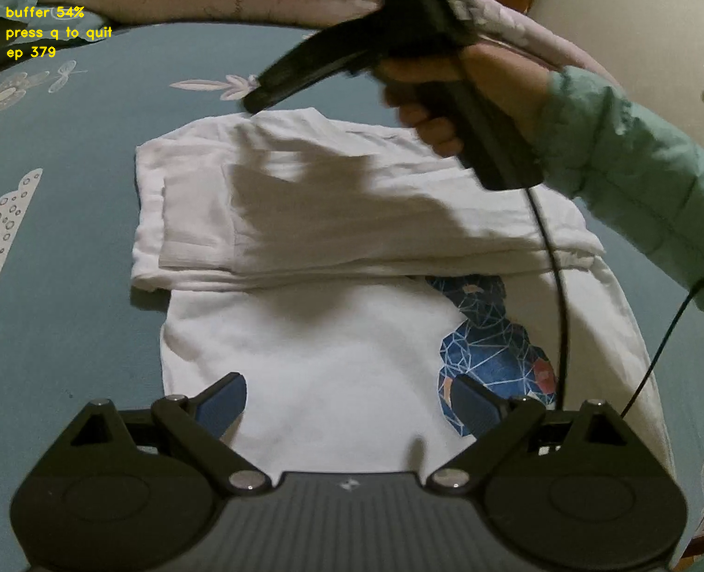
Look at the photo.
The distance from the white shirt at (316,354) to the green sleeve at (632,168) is 0.216 m.
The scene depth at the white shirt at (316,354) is 0.181 m.
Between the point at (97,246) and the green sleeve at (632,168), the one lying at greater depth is the point at (97,246).
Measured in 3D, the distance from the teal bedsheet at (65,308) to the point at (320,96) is 0.337 m.
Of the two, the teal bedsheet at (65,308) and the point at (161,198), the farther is the point at (161,198).
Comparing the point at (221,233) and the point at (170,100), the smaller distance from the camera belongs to the point at (221,233).
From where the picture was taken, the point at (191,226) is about 0.186 m away.
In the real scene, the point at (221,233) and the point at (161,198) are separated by 0.055 m, point to point.
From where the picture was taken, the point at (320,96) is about 0.359 m away.
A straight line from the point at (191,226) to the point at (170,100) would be 0.218 m long.
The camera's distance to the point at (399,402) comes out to 0.178 m.
